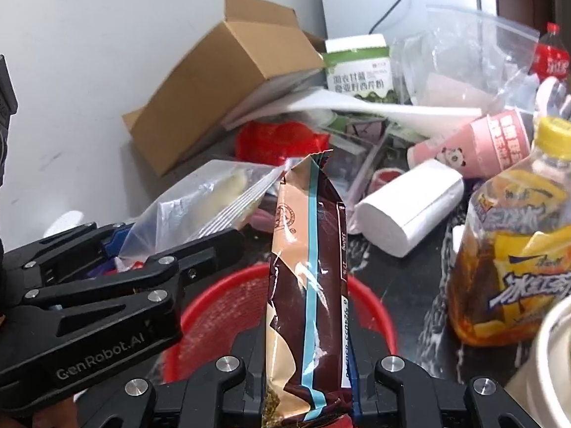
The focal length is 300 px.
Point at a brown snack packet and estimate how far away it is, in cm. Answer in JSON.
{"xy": [309, 390], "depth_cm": 7.3}
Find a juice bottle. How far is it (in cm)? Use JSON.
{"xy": [528, 230], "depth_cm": 15.0}
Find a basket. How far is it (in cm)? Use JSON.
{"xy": [227, 308], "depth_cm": 26.9}
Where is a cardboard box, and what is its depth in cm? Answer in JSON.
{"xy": [254, 56], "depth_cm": 28.4}
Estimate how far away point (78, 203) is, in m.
0.369
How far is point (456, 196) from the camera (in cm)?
35.0
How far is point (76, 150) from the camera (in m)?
0.348
